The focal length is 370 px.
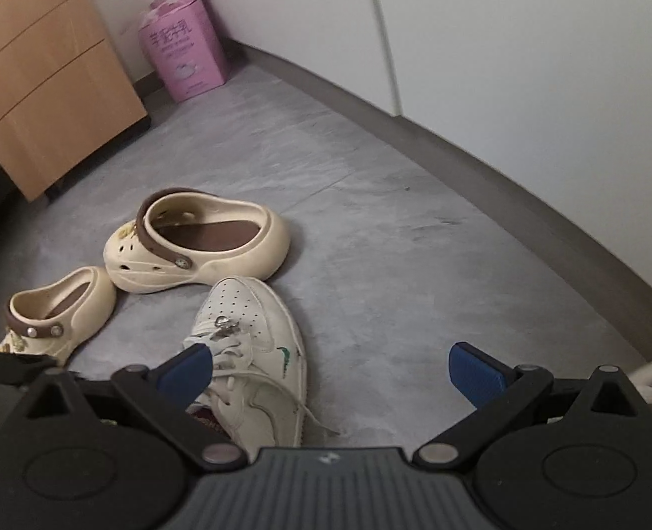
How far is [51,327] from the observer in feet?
1.146

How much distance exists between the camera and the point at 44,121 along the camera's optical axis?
635mm

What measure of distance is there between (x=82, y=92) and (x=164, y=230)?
1.866 feet

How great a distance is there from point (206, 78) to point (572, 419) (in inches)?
40.29

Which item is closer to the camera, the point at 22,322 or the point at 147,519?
the point at 147,519

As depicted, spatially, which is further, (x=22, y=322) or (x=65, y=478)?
(x=22, y=322)

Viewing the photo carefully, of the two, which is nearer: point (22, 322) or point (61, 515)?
point (61, 515)

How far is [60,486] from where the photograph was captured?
0.041 metres

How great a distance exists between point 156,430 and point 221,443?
0.015m

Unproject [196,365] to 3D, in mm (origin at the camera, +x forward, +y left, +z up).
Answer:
(112, 42, -33)

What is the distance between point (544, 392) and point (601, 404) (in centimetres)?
1.8

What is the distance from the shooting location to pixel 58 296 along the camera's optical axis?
1.357ft

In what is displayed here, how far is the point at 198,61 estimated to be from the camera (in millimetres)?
822

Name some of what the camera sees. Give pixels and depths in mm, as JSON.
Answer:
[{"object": "pink box", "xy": [185, 49], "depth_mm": 796}]

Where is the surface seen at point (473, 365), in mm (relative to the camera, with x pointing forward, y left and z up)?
(106, -46, -32)

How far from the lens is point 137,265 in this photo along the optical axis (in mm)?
388

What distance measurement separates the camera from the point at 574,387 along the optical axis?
0.250 ft

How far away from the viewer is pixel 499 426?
0.205ft
